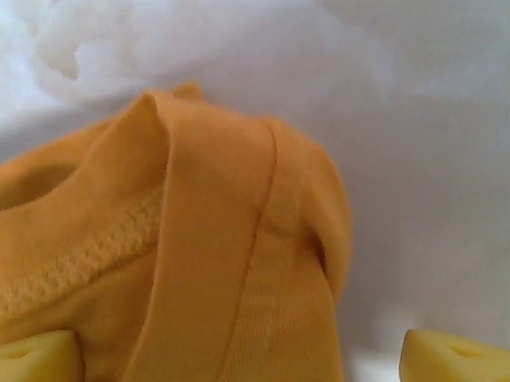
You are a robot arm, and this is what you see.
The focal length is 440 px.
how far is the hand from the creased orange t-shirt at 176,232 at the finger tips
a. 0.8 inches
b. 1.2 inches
b. 1.2 inches

